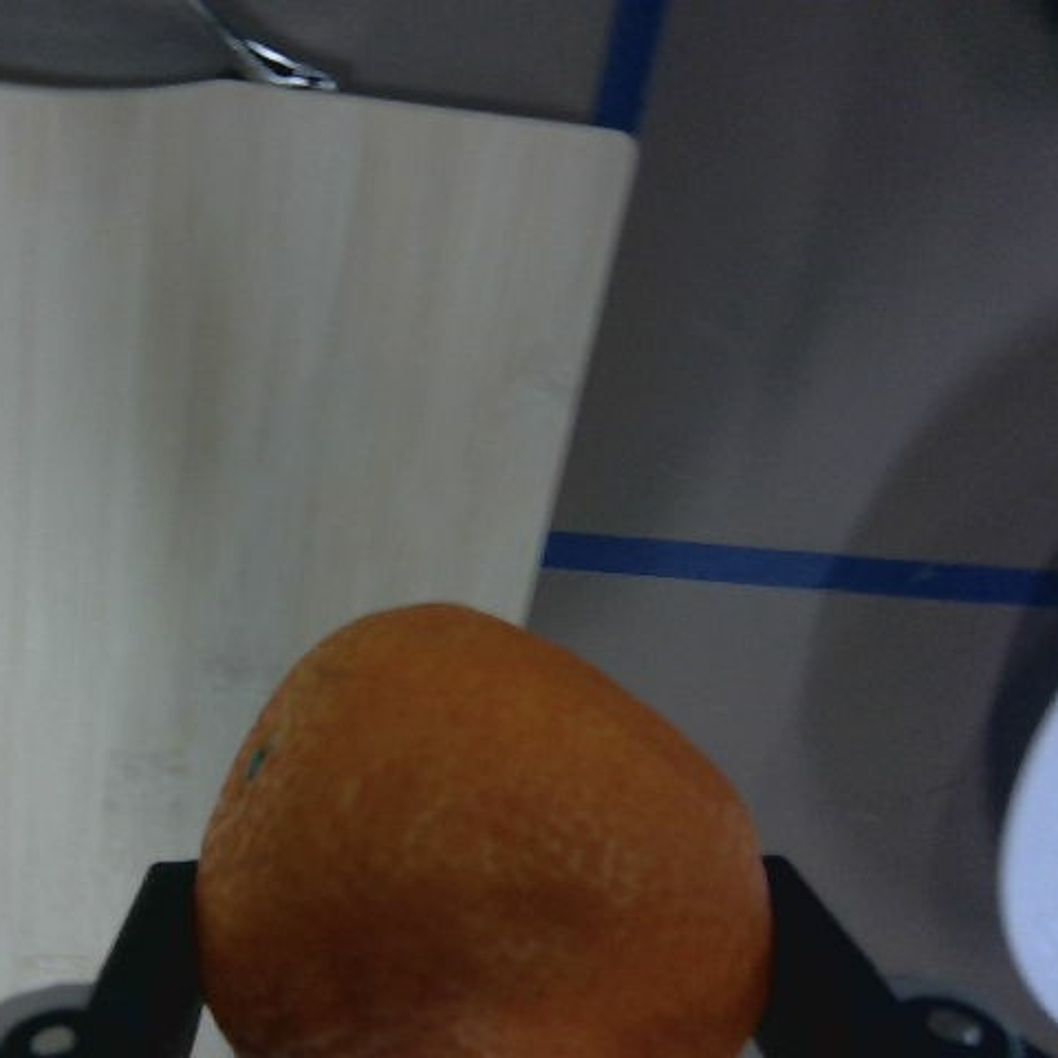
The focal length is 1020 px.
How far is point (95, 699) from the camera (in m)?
0.243
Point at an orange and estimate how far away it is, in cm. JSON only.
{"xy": [470, 854], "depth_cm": 12.3}
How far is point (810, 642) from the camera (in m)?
0.254
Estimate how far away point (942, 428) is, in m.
0.232
